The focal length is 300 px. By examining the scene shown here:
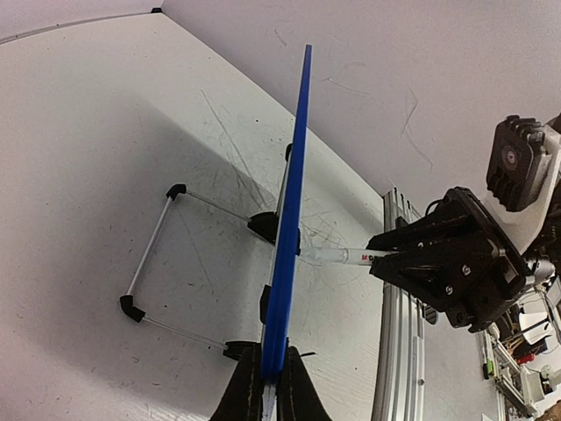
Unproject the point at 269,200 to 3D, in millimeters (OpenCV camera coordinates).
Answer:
(-5, -7, 419)

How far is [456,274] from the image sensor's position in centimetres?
17.0

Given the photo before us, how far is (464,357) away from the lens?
51.4cm

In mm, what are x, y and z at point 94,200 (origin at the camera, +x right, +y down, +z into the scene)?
(-174, -5, 255)

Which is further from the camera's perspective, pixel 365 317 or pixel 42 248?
pixel 365 317

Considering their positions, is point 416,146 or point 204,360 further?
point 416,146

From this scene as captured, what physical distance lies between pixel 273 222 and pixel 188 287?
0.14 metres

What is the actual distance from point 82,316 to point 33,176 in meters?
0.14

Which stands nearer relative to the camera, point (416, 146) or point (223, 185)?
point (223, 185)

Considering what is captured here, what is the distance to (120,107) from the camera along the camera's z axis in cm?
34.2

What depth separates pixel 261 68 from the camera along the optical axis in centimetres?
63.3

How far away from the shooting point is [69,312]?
0.19 metres

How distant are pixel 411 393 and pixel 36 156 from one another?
0.56 meters

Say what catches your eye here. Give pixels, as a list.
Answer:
- wire stand (147,253)

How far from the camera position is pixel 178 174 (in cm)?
34.2

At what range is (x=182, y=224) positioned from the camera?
307 mm

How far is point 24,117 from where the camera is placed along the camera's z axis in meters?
0.24

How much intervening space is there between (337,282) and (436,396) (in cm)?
28.6
